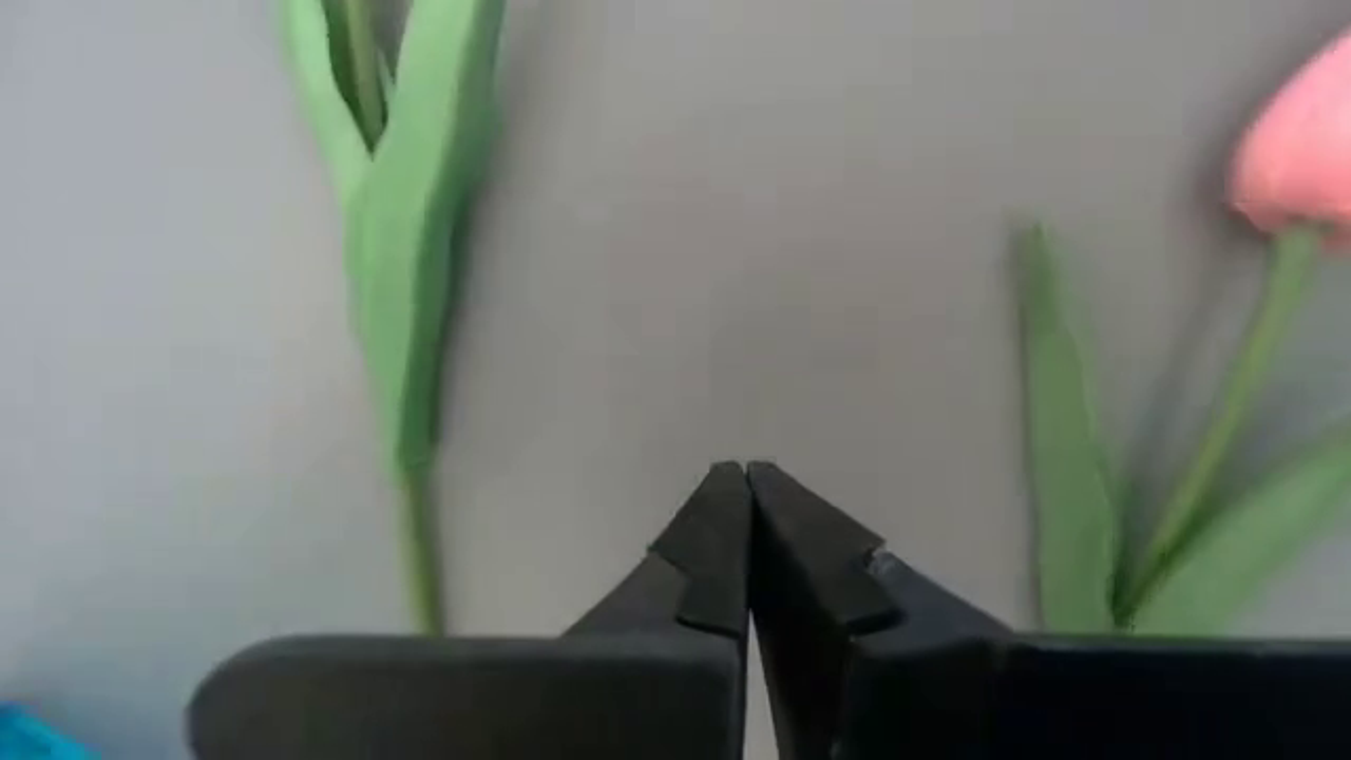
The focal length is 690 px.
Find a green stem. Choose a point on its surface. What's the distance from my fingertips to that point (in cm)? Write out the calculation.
Where the fingertips would meet: at (744, 506), depth: about 11.0 cm
Green stem: at (1297, 243), depth: about 12.3 cm
Ahead = object depth - fingertip depth = 12.3 - 11.0 = 1.3 cm
Right of the fingertips: about 10.2 cm
Down from the fingertips: about -4.5 cm
Straight-line distance = sqrt(ahead^2 + right^2 + down^2) = sqrt(1.3^2 + 10.2^2 + (-4.5)^2) = 11.2 cm
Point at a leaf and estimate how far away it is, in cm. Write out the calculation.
Location: (1067, 461)
Edge pixels: (1026, 433), (1097, 426)
Size in pixels = sqrt((1097 - 1026)^2 + (433 - 426)^2) = 71 px
Actual size: about 1.3 cm
Depth = focal length * actual size / size in pixels = 690 * 1.3 / 71 = 12.6 cm
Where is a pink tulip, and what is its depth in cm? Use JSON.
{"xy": [1292, 165], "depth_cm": 11.1}
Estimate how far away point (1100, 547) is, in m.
0.134
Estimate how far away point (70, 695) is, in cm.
14.9
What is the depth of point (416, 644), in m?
0.036
